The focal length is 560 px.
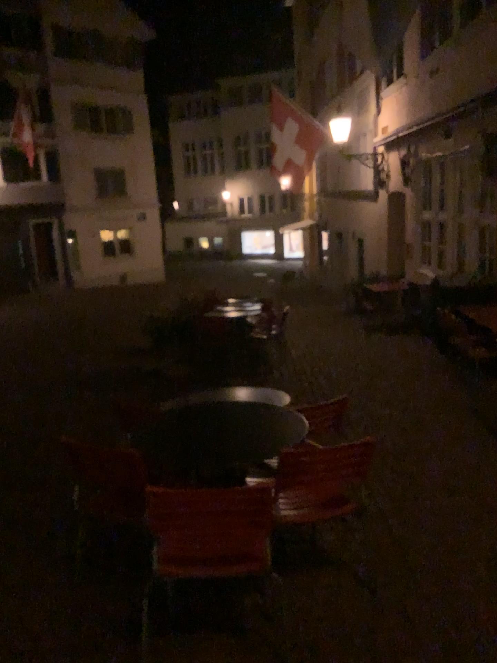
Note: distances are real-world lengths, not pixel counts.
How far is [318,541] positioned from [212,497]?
1.33m

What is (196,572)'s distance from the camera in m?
2.03

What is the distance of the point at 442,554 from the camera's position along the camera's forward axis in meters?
2.80

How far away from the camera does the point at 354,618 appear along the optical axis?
7.69 ft

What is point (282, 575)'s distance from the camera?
267cm

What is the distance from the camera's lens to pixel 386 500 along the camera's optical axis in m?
3.41

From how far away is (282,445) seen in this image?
7.73ft

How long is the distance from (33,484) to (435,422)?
318 cm

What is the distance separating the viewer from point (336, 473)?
240cm

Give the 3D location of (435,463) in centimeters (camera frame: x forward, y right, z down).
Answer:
(390, 131, 97)

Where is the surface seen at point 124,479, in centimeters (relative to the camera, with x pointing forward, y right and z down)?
(235, -52, 65)

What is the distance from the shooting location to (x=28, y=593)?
8.36 feet

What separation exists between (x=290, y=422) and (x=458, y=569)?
3.56 ft

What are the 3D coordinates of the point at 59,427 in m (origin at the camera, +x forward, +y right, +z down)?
(4.94, -1.66, 0.91)

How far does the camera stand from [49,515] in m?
3.30
